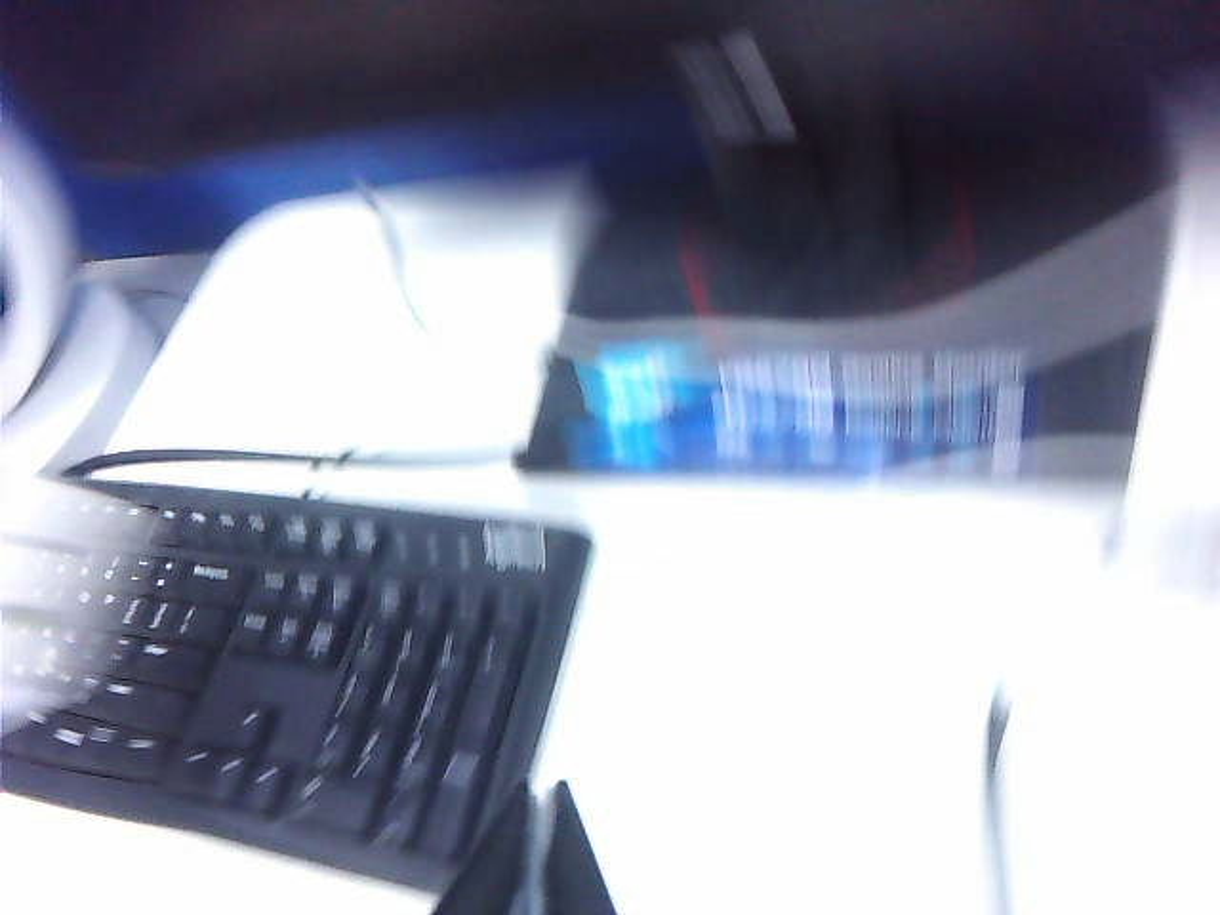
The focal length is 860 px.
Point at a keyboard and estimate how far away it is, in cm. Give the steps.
Location: (315, 681)
Edges: (227, 836), (305, 500)
Apparent size = √((305 - 227)² + (836 - 500)²) = 345 px
True size ≈ 14.3 cm
Depth = focal length · true size / apparent size = 860 · 14.3 / 345 = 35.6 cm
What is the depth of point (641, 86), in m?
0.273
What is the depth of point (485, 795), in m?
0.297
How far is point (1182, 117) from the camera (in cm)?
35.9
